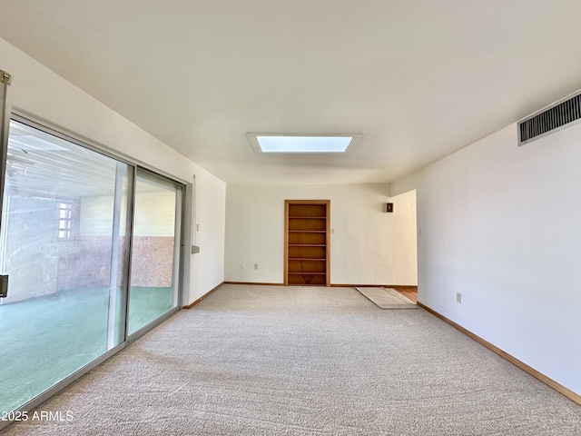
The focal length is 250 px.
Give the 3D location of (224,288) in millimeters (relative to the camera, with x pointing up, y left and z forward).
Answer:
(-1444, 1351, 5031)

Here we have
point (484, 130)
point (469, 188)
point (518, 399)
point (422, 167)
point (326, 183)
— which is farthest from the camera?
point (326, 183)

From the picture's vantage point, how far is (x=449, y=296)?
3.26 m

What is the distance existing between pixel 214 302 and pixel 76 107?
3146 millimetres

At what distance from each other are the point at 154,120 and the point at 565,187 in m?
3.50

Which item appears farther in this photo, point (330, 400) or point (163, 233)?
point (163, 233)

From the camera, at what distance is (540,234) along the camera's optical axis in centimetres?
207

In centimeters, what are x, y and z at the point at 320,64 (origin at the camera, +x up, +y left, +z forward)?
(94, -19, 150)

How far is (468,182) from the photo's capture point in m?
2.93

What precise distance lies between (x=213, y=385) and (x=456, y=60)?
9.02 ft

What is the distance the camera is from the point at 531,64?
4.88 feet

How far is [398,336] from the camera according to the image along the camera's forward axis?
9.25 feet

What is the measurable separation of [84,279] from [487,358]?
3.72 m

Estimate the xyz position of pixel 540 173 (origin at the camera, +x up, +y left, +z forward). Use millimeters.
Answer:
(373, -2118, 2076)

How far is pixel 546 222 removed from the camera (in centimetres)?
203

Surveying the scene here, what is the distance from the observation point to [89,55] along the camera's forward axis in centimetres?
145

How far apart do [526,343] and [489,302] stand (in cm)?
47

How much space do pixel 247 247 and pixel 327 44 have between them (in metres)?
4.55

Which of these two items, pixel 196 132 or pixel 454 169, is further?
pixel 454 169

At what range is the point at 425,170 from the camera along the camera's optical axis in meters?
3.93

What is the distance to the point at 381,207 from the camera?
537cm

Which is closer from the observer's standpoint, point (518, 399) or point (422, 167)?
point (518, 399)

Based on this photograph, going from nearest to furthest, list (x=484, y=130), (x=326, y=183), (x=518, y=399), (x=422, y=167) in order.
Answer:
(x=518, y=399), (x=484, y=130), (x=422, y=167), (x=326, y=183)
